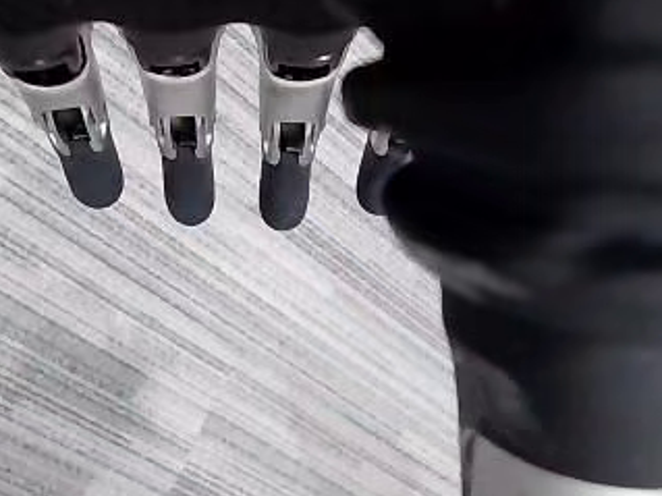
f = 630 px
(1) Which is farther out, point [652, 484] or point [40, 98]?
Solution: point [40, 98]
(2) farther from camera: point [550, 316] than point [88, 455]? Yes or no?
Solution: no
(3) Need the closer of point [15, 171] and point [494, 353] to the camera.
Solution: point [494, 353]
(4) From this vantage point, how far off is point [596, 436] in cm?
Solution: about 7.2 cm
